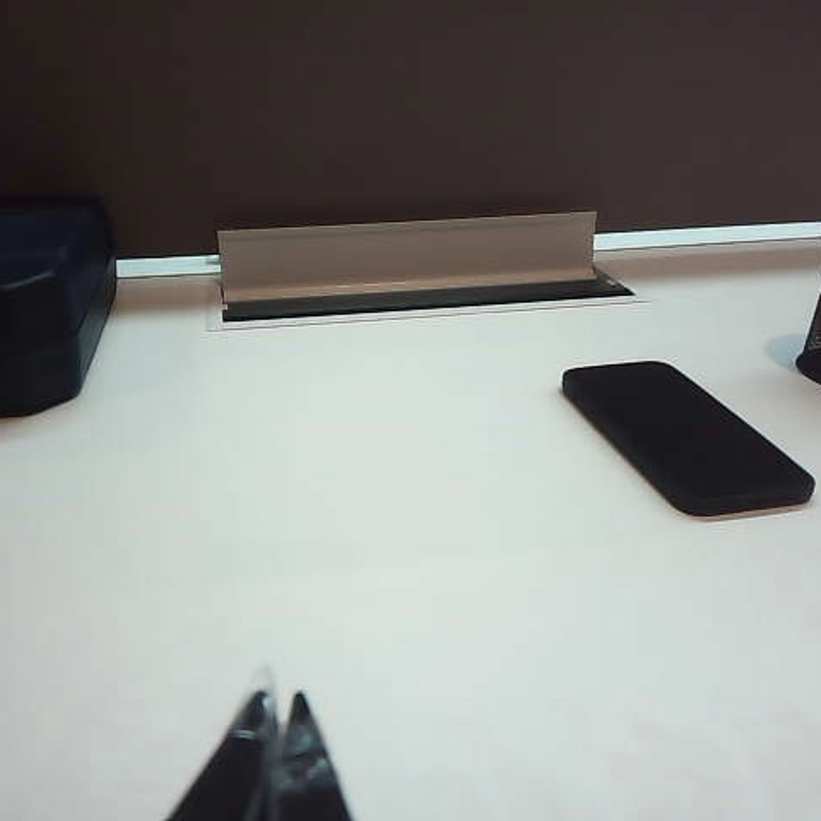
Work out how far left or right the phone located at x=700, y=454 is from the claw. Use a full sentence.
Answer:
The lateral offset of the phone located at x=700, y=454 from the gripper fingertips is 7.9 in right.
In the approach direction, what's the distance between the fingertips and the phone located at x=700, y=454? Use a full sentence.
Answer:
The axial distance from the jaws to the phone located at x=700, y=454 is 12.1 in.
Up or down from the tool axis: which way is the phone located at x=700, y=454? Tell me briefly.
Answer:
Move the gripper down.
